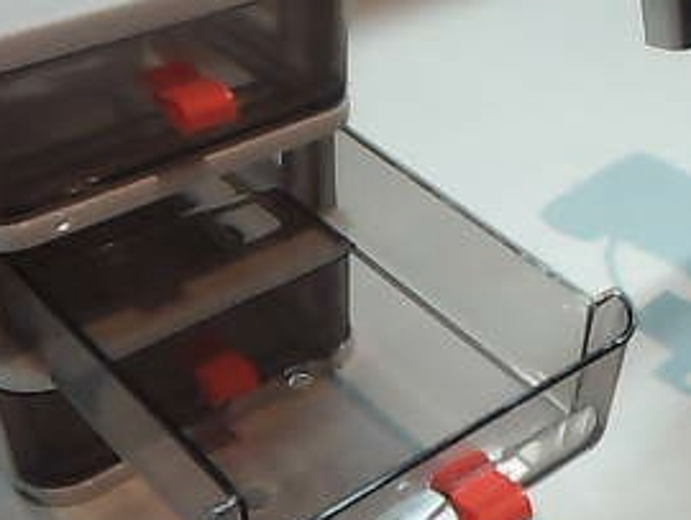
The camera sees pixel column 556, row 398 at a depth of 29.0 cm.
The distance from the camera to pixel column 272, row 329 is 39.9 cm.
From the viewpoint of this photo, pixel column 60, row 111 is 31.4 cm away.
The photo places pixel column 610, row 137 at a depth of 56.8 cm.
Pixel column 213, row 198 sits 40.3 cm from the camera.
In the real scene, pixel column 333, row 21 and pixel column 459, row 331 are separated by 10.0 cm, point to point.
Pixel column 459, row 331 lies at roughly 36.2 cm from the camera.
